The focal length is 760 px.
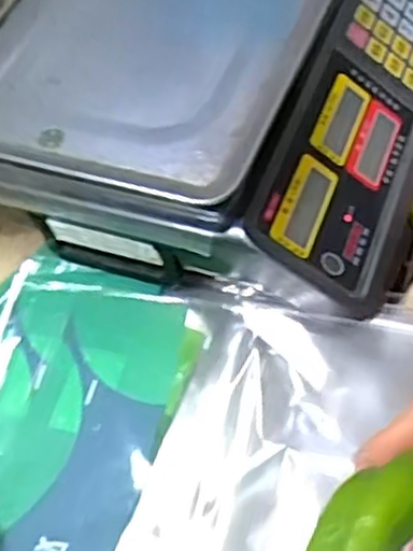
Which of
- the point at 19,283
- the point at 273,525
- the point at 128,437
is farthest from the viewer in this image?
the point at 19,283

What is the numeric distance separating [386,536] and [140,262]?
0.971ft

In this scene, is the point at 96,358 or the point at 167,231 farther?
the point at 96,358

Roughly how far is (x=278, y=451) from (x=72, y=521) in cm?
13.7

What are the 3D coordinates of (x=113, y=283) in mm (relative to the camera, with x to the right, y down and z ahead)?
(-68, 5, 582)

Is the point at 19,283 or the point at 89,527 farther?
the point at 19,283

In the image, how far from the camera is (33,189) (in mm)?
526

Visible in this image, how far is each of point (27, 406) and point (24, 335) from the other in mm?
54

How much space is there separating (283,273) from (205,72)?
0.154 m

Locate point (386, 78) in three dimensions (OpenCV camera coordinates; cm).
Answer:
(14.0, -15.4, 57.6)

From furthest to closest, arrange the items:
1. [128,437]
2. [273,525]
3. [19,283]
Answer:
[19,283], [128,437], [273,525]

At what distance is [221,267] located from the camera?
1.699 feet

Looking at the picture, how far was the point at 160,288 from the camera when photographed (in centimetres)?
56.8

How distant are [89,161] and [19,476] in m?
0.211

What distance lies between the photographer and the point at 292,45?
53.9 cm

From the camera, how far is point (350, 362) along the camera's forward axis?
523 millimetres

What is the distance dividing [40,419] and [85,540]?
3.64 inches

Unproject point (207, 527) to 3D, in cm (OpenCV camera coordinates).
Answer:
(0.2, 15.5, 48.4)

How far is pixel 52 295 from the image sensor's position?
0.591 metres

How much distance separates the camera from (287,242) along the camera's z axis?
49.5 cm

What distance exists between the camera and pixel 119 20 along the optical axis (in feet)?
1.901

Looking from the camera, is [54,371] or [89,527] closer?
[89,527]

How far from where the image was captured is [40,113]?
53.5 cm
